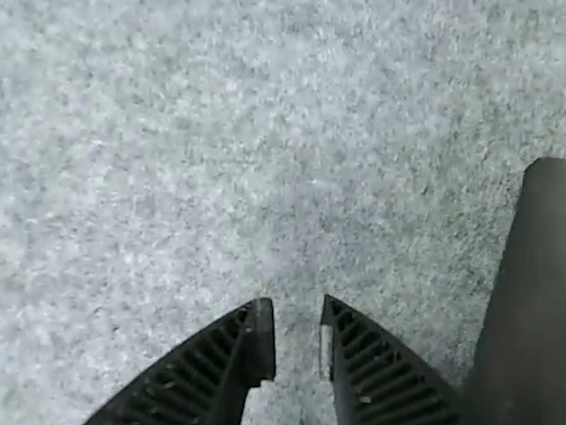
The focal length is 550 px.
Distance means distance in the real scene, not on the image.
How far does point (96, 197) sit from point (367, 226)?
70 millimetres

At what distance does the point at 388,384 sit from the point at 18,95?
0.110 metres

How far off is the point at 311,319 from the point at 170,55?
0.253 feet

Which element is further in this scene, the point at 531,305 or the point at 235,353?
the point at 531,305

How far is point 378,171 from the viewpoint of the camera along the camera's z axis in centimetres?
14.7

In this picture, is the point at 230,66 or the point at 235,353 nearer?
the point at 235,353

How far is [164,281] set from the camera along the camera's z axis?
0.470ft

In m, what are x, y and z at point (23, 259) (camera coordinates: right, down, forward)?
(-0.065, 0.012, 0.140)

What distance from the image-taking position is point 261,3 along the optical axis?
0.143 metres

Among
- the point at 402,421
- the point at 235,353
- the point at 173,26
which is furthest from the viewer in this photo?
the point at 173,26

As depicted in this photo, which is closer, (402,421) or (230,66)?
(402,421)

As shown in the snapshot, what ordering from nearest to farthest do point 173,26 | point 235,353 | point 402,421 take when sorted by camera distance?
point 402,421 → point 235,353 → point 173,26

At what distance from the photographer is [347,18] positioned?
145mm

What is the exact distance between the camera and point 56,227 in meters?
0.140

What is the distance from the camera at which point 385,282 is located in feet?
0.485

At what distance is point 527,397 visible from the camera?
0.142 m

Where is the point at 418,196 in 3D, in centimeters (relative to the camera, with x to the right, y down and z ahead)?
(3.6, -0.4, 14.8)

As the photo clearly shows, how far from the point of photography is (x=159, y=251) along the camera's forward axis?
0.143 metres

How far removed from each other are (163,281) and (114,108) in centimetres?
4.5

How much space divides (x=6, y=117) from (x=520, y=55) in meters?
0.132

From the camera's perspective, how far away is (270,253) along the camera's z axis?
14.5 centimetres

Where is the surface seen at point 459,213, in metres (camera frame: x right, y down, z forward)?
(0.048, 0.000, 0.149)

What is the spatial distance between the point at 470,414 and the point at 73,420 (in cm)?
10.2
